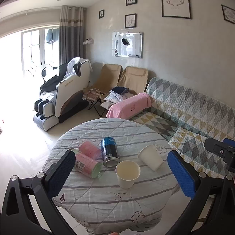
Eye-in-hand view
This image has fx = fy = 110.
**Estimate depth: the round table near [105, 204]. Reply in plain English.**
Looking through the camera, the round table near [105, 204] is about 0.9 ft away.

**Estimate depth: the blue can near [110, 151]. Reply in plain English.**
Looking through the camera, the blue can near [110, 151] is about 1.3 ft away.

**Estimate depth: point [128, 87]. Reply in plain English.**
Looking through the camera, point [128, 87] is about 5.9 ft away.

